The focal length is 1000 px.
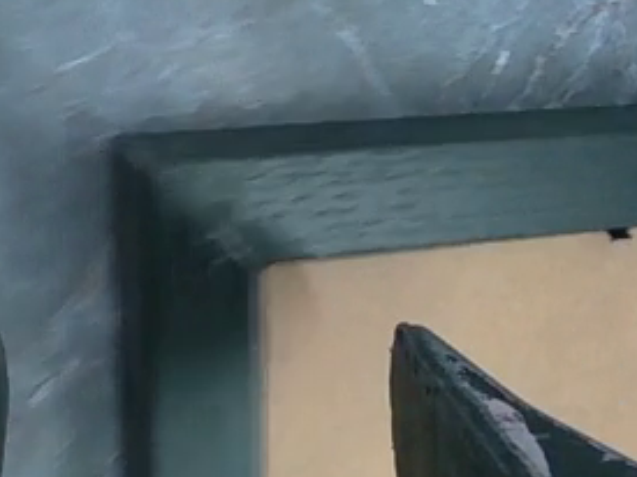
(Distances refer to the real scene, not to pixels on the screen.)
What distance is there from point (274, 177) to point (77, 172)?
36 millimetres

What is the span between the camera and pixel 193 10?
170 millimetres

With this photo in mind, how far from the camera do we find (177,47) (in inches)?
6.71

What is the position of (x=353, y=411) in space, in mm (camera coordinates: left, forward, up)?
(-6, 180, -30)

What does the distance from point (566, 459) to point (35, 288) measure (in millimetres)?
105

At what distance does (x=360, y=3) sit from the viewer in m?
0.181

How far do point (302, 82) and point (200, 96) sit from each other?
0.75 inches

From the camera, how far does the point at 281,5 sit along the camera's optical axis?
0.576ft

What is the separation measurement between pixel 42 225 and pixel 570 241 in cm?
9.5

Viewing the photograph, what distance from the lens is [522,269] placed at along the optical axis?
18.6cm

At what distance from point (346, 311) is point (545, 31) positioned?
2.69 inches

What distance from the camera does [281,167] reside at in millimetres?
159

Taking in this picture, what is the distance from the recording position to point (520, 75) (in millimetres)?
197

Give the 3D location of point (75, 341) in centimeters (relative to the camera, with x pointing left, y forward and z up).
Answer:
(4.4, 17.6, -1.8)

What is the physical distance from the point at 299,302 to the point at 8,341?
0.052 metres

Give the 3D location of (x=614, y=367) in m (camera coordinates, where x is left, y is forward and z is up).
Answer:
(-0.056, 0.198, -0.024)

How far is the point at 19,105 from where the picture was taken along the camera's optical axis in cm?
16.3

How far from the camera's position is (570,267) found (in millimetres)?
189

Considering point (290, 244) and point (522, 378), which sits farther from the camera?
point (522, 378)
